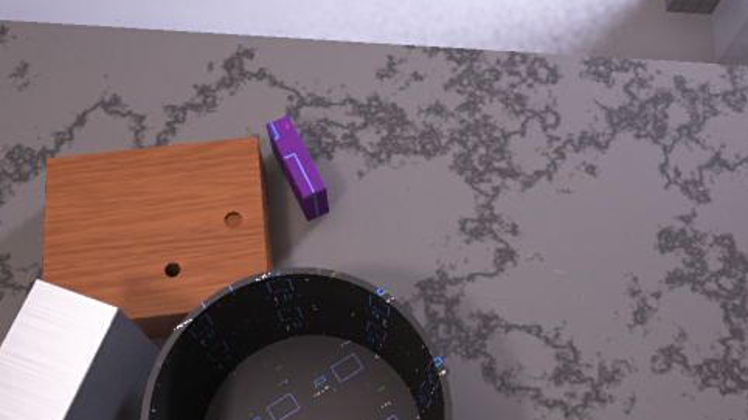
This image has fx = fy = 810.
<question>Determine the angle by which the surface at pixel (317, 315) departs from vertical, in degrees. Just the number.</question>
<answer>4</answer>
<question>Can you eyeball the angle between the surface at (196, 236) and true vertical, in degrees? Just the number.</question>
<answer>90</answer>
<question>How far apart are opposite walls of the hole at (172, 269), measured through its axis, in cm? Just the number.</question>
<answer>1.2</answer>
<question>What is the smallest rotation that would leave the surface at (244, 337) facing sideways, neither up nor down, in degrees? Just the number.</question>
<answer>4</answer>
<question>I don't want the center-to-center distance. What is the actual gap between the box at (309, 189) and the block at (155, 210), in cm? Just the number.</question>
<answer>1.2</answer>
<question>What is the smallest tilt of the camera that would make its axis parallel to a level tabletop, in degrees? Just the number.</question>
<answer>65</answer>
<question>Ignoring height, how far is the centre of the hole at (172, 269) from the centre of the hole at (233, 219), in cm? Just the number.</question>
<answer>6.1</answer>
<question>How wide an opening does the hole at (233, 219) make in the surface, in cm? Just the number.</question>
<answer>1.4</answer>
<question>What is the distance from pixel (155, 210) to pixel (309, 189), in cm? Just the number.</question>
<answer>12.3</answer>
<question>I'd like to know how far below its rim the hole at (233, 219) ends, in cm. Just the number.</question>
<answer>0.5</answer>
